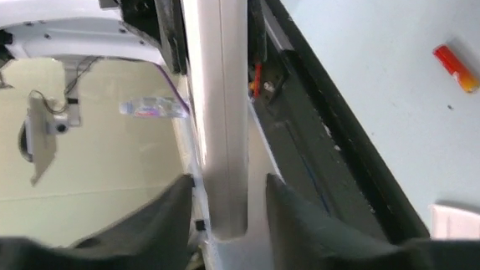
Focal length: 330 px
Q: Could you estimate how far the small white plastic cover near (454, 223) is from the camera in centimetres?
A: 25.1
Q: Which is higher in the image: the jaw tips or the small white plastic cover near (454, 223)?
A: the jaw tips
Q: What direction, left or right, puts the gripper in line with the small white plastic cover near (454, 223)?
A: right
